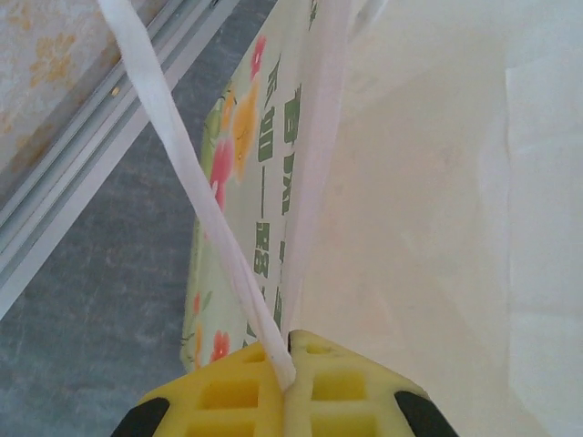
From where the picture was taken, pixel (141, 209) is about 35 cm away.
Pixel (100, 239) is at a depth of 34 cm.
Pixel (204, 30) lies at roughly 39 cm from the camera.
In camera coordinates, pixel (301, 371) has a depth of 7 cm.
